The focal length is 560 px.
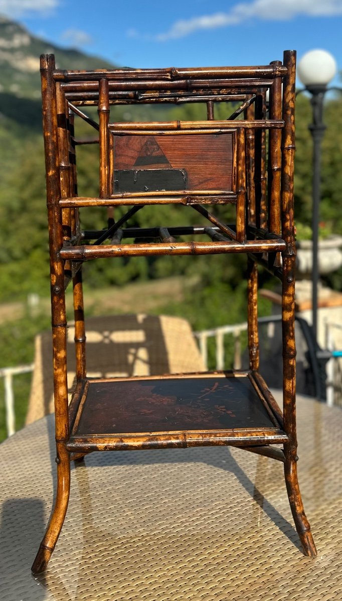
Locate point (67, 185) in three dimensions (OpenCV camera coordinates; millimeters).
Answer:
(-246, -275, 1344)

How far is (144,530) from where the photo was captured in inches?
54.6

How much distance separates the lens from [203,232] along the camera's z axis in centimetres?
167

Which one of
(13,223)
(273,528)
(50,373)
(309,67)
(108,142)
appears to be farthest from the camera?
(13,223)

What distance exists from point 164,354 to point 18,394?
20.9 feet

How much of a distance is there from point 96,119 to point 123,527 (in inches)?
385

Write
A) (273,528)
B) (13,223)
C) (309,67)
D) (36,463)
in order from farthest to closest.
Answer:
1. (13,223)
2. (309,67)
3. (36,463)
4. (273,528)

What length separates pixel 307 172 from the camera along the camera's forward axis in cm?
1082

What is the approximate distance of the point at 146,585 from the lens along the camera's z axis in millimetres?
1186

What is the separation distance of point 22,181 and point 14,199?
0.63 metres

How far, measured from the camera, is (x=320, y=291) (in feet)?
14.8

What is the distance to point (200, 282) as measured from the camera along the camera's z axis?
12.0m

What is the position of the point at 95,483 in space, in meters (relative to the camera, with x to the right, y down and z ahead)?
(-0.22, 0.53, 1.63)

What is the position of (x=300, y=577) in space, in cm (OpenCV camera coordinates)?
(28, 59, 120)

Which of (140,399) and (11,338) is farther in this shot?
(11,338)

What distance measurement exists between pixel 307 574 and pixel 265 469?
513 mm

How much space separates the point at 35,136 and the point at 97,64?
41.5ft

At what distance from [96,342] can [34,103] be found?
24716 millimetres

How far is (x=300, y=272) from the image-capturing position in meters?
4.66

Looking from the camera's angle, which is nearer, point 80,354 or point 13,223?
point 80,354

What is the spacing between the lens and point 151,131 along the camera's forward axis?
1.12 m

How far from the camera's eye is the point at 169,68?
112cm
